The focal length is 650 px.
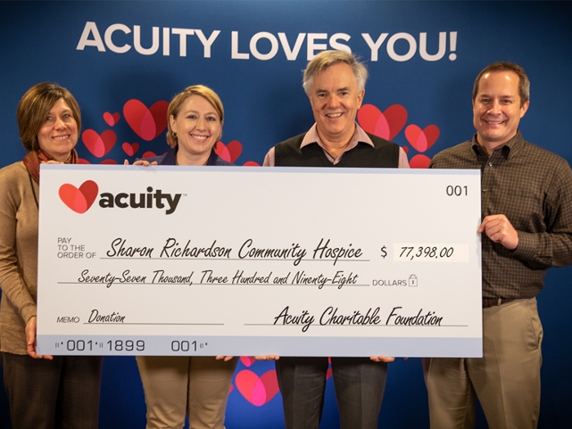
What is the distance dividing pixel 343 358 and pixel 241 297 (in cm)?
47

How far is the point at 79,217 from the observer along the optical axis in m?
2.36

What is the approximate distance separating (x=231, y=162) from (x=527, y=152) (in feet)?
4.51

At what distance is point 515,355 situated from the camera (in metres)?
2.43

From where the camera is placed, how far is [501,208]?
2414 millimetres

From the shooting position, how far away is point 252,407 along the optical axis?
323 cm

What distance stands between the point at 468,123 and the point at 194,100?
1387 mm

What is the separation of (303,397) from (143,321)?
2.20ft

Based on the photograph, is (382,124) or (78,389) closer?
(78,389)

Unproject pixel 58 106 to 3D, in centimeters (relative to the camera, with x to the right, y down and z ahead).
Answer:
(-87, -41, 246)

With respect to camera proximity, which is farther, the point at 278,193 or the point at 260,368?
the point at 260,368

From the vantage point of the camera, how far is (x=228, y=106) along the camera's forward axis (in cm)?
311

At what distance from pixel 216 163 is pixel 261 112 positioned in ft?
2.23

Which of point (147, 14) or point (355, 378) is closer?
point (355, 378)

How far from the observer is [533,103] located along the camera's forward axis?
3.12 m

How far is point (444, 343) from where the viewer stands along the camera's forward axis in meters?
2.39

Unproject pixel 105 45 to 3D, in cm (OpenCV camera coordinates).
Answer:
(-86, -80, 306)

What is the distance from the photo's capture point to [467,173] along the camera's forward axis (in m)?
2.37

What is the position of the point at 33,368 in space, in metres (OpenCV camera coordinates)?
(-0.97, 0.59, 2.47)

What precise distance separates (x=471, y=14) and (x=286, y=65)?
2.99ft

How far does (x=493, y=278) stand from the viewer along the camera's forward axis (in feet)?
7.98
